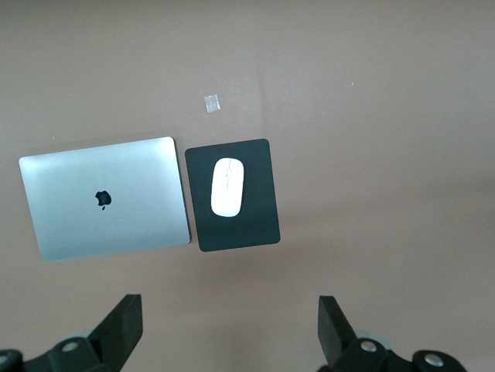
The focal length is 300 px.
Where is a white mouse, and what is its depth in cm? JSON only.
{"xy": [227, 182], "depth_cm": 57.1}
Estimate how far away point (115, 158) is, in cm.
57.1
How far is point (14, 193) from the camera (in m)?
0.591
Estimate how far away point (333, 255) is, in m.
0.601
